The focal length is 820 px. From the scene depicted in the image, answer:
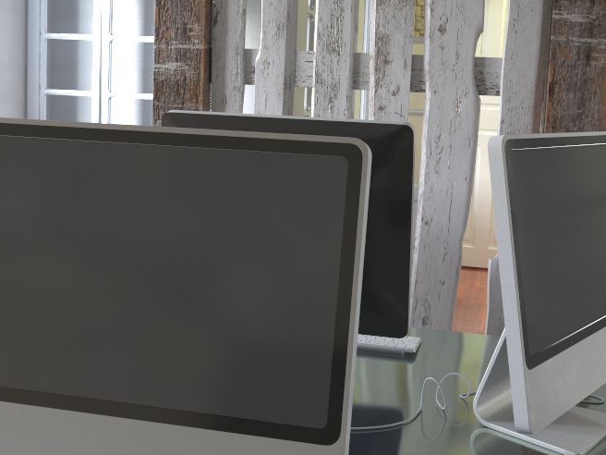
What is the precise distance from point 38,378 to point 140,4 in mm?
5953

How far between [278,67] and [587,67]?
0.97 m

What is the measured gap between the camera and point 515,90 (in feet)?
8.13

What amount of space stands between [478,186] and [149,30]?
288cm

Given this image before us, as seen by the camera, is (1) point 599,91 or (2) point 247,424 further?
(1) point 599,91

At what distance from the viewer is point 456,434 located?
1319 mm

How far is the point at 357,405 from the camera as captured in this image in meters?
1.43

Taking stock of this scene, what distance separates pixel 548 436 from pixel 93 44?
5.63 metres

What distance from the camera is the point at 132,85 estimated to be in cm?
663

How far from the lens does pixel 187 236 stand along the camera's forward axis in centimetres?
93

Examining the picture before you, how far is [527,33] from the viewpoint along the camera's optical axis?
2.44 m

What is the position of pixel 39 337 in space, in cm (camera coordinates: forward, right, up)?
(97, -30, -12)

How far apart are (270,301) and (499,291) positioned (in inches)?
71.3

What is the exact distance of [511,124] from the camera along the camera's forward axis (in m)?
2.50

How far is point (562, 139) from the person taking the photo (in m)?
1.27

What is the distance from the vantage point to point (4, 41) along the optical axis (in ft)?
20.2

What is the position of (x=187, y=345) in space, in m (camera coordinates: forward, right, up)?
(0.93, -0.13, -0.13)

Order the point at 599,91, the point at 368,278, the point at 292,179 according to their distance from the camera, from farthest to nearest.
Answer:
the point at 599,91
the point at 368,278
the point at 292,179

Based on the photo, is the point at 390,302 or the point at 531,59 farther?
the point at 531,59

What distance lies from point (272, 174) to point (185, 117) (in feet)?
2.23

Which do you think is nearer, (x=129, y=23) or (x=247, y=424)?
(x=247, y=424)

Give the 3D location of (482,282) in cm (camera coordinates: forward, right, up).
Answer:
(564, 124, -38)

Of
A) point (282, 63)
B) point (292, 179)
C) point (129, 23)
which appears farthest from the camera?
point (129, 23)
